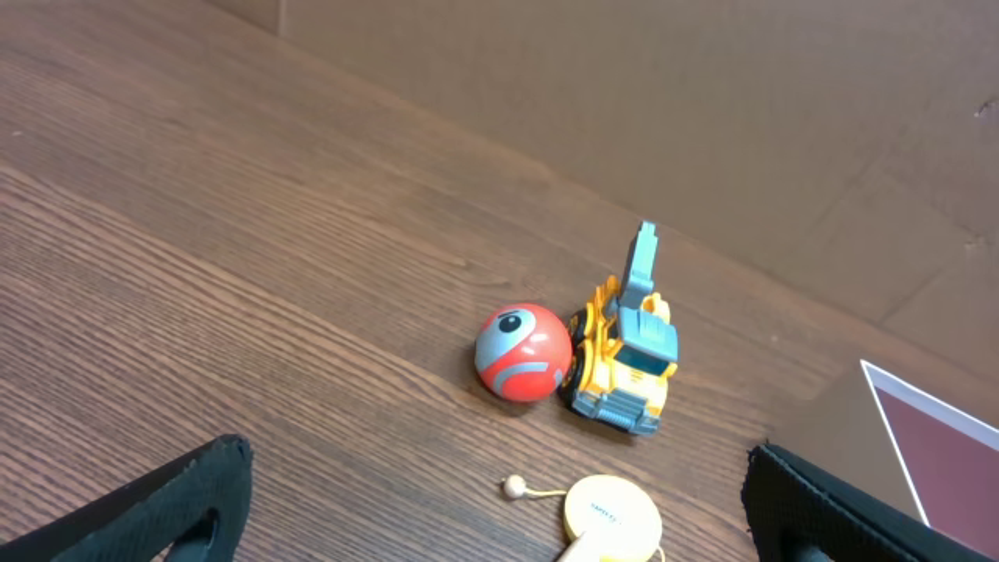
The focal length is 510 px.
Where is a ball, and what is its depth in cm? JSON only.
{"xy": [523, 352], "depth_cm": 28.1}
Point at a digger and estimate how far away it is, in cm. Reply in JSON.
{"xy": [628, 352], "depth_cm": 30.2}
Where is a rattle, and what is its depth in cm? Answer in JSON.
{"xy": [607, 512], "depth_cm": 26.3}
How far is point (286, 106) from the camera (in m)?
0.48
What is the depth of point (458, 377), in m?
0.32
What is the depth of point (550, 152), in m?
0.59
